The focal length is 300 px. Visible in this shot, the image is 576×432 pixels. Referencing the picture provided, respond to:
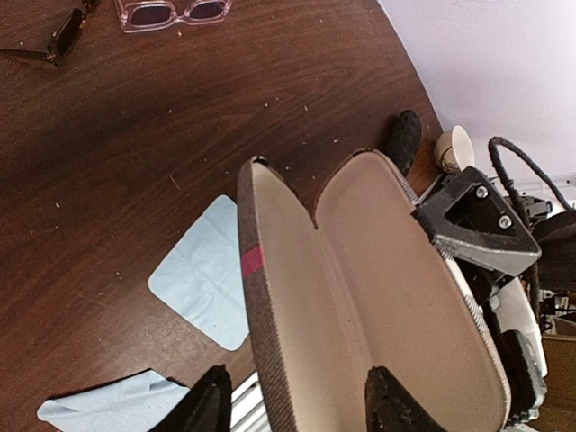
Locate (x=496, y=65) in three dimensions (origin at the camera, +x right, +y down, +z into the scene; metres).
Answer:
(0.458, -0.366, 0.522)

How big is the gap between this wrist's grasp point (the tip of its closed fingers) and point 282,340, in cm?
1.9

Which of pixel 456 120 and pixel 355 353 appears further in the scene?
pixel 456 120

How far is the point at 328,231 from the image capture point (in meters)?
0.167

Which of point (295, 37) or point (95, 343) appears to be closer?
point (95, 343)

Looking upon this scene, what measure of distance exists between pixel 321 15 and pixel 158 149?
0.386m

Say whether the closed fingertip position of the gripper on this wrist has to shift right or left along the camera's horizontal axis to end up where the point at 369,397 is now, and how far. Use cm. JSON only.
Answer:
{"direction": "right", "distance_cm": 2.4}

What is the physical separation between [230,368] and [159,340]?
3.72 inches

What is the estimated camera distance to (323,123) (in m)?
0.437

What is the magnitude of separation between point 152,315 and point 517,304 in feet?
1.059

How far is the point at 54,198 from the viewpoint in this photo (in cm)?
23.4

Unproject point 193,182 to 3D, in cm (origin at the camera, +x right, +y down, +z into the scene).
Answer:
(-11.5, -4.8, 32.2)

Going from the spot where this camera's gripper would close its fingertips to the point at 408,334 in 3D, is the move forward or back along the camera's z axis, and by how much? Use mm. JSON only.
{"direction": "forward", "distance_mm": 20}

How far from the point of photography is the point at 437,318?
4.11 inches

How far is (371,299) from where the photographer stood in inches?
5.22

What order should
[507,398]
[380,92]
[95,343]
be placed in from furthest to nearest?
1. [380,92]
2. [95,343]
3. [507,398]

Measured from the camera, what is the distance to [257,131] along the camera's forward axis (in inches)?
14.68

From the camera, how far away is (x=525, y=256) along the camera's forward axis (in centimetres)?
12.1

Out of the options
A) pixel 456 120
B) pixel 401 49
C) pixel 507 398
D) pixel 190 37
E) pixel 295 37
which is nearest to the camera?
pixel 507 398

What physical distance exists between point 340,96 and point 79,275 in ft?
1.462

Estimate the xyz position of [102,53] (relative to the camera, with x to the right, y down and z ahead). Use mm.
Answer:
(-221, -196, 258)

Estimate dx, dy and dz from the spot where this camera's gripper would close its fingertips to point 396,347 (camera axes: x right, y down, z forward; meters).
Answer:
(0.041, -0.002, 0.022)

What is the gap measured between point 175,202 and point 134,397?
0.723 feet

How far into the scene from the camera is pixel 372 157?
0.155 m

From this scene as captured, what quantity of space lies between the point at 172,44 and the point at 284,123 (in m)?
0.185

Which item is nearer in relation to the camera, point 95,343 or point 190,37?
point 95,343

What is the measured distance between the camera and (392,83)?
1.822ft
